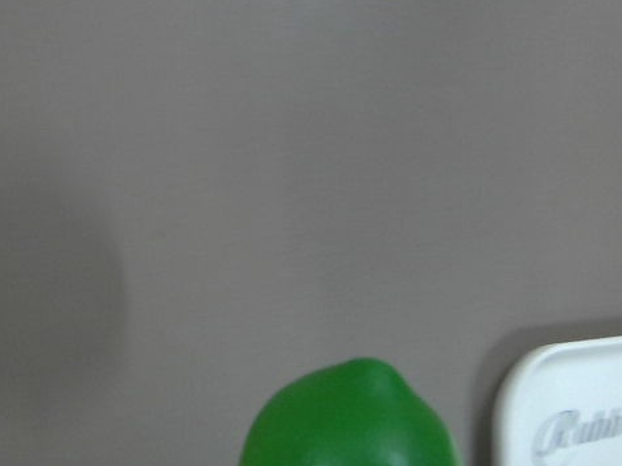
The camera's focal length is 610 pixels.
depth of the spot at pixel (144,46)
Use a full sentence.
Answer: From the viewpoint of this photo, the spot at pixel (144,46) is 219 mm away.
What's the z-distance of the spot at pixel (515,165) from the camera? Use a full sentence.
Answer: Measured from the camera, the spot at pixel (515,165) is 295 mm away.
How far is the spot at pixel (503,382) from me, looking through this camera? Use a full sentence.
Answer: The spot at pixel (503,382) appears at a camera distance of 284 mm.
